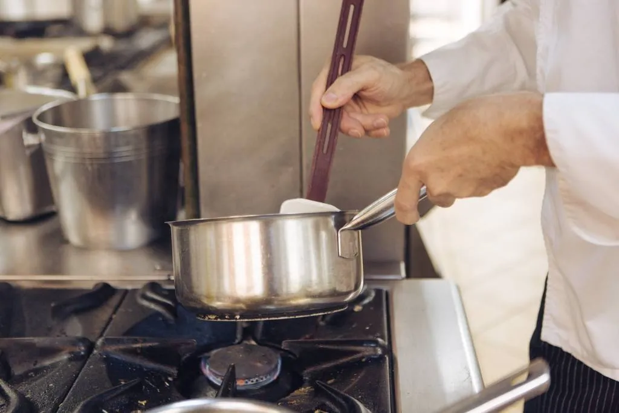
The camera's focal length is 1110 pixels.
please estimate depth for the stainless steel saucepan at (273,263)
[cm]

about 113.5 cm

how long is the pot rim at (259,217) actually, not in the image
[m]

about 0.196 m

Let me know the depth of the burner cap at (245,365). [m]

about 1.220 m

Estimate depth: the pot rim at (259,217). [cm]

about 112.4 cm

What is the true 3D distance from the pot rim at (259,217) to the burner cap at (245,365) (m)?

about 0.191 m

